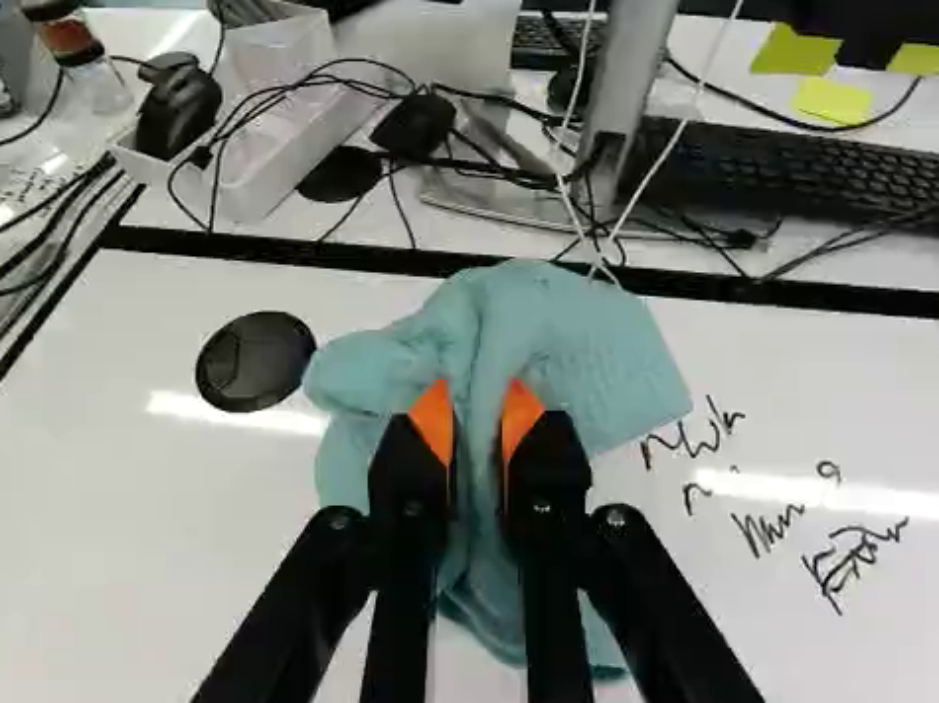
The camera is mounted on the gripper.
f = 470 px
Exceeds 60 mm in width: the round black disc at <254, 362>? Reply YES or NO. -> YES
